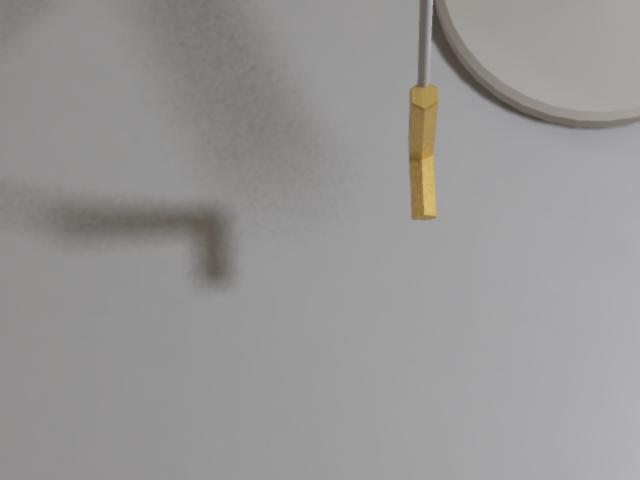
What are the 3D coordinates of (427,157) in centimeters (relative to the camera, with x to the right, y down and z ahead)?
(3.5, -2.7, 48.6)

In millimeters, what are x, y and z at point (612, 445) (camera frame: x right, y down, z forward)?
(114, 80, 577)

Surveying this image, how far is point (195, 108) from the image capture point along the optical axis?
622 millimetres

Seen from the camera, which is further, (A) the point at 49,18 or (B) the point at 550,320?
(A) the point at 49,18

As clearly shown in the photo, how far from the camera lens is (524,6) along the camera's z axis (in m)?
0.611

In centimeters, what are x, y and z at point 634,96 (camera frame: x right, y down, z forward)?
(12.7, -5.8, 59.8)

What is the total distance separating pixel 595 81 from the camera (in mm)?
601

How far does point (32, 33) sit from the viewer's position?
2.083 ft

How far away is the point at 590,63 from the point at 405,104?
0.078 m

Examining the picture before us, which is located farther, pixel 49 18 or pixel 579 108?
pixel 49 18

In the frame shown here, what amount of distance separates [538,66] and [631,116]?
4.3cm

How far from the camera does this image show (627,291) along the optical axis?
592 millimetres

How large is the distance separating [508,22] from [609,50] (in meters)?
0.043

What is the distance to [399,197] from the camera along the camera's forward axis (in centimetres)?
60.7

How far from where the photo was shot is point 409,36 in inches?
24.60

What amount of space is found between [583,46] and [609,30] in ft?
0.042

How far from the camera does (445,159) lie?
610 millimetres

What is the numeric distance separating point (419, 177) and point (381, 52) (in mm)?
152

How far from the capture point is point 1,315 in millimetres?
604
